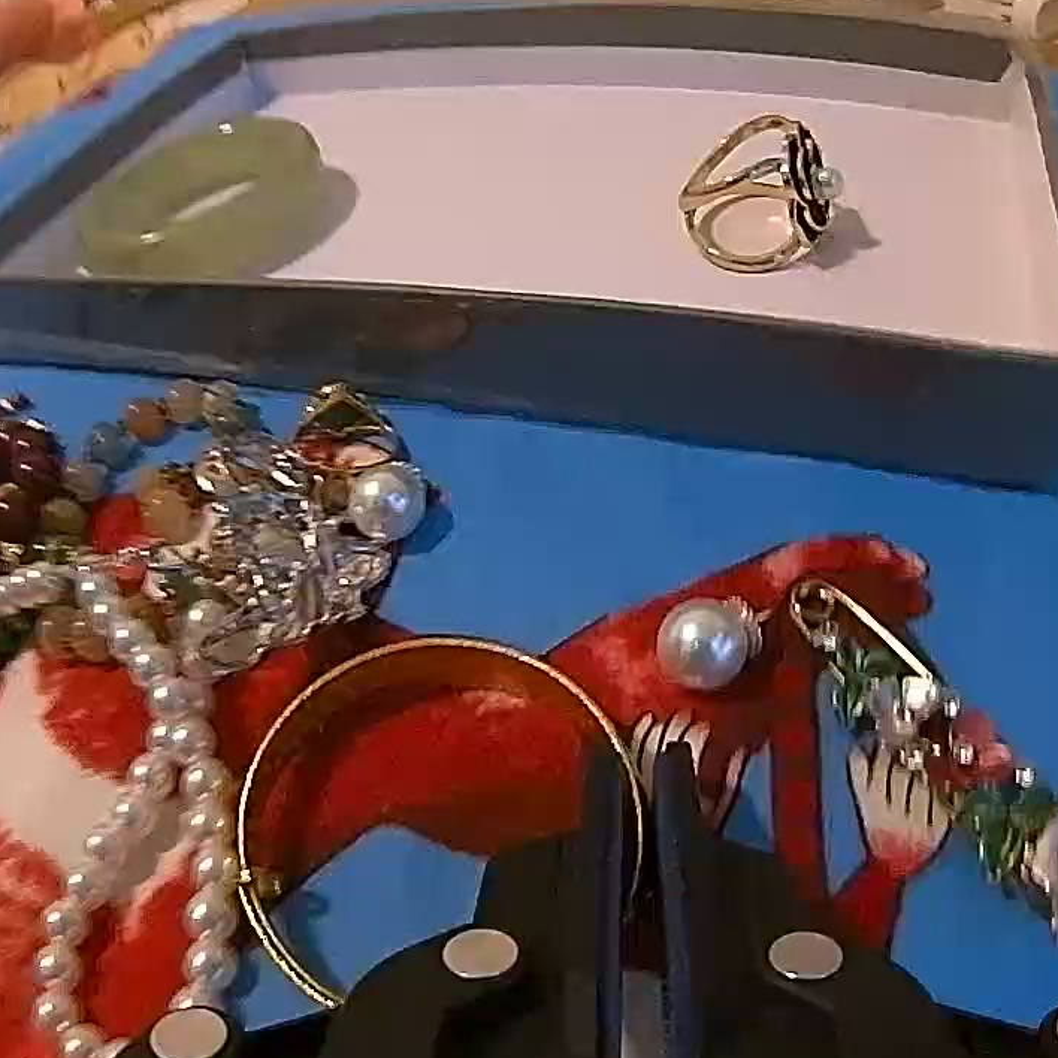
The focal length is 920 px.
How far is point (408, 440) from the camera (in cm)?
18.2
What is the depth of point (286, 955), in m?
0.116
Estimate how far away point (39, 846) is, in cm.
12.5
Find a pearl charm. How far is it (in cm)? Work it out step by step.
Location: (706, 643)
Endpoints: (656, 646), (759, 646)
Size in pixels = 759 - 656 = 103 px
True size: about 1.6 cm
Depth = focal length * true size / size in pixels = 920 * 1.6 / 103 = 14.3 cm
